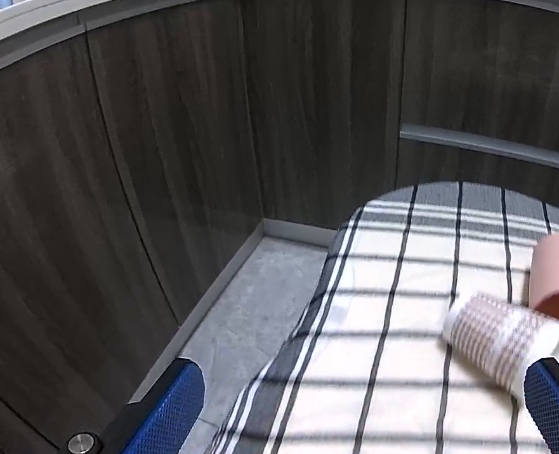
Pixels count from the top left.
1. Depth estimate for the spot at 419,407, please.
It's about 26.5 cm away.
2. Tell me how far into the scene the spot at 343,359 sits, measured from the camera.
Somewhere near 31.4 cm.
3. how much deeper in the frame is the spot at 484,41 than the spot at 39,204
Roughly 14.1 cm.
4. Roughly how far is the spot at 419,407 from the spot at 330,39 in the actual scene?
Close to 75.9 cm.
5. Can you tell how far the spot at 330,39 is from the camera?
It's 78.3 cm away.
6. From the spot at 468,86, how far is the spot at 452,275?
My estimate is 51.8 cm.
